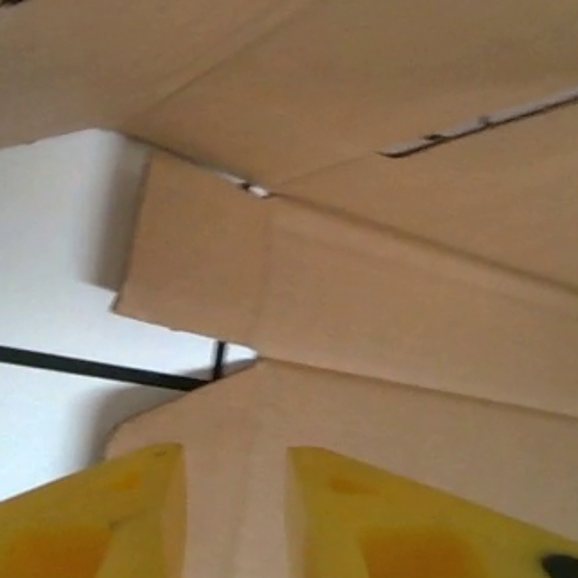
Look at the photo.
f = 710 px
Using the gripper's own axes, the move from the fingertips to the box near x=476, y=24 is 1.5 inches right, 2.0 inches up and 1.9 inches forward.
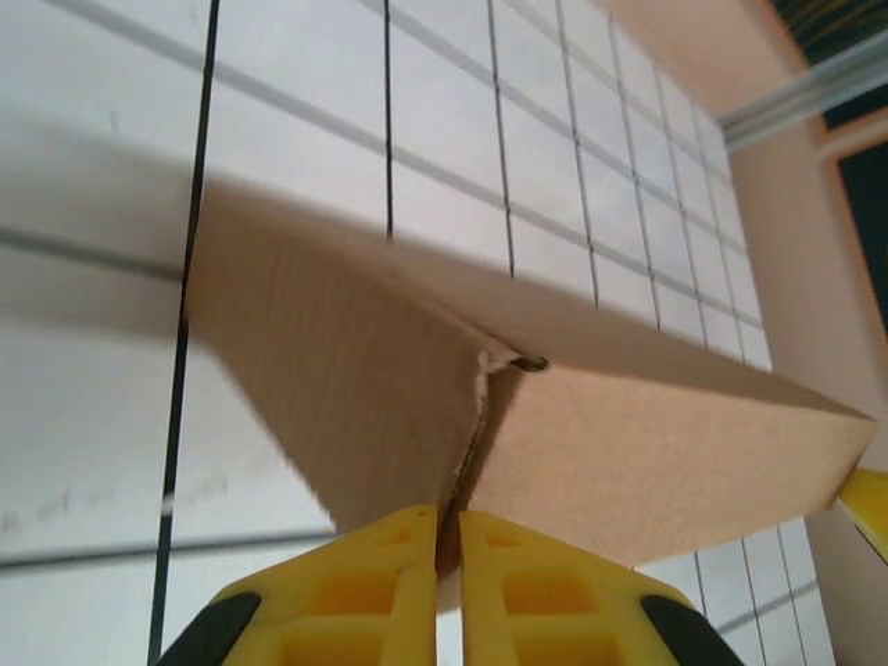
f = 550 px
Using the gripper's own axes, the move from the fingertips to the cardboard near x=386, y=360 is 0.5 inches left, 0.8 inches up and 1.0 inches forward.
